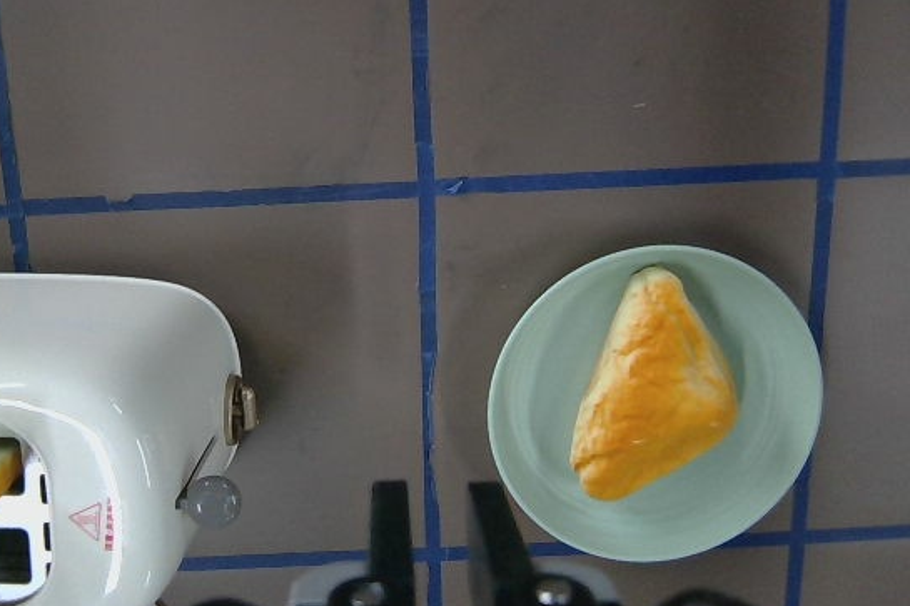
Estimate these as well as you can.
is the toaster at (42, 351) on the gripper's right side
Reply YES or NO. NO
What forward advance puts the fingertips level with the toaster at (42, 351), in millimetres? 168 mm
